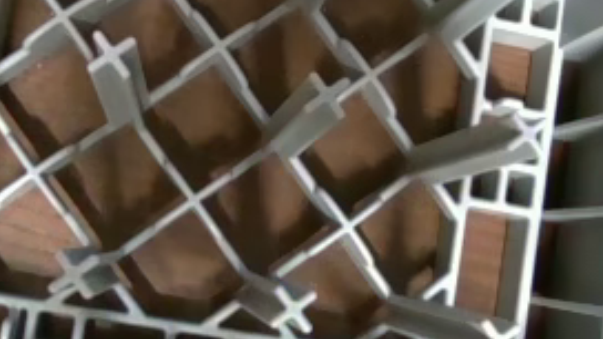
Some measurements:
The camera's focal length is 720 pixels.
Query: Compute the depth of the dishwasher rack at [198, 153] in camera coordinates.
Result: 10.3 in
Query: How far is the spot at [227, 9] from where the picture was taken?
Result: 10.6 in
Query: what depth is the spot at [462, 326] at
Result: 7.6 in
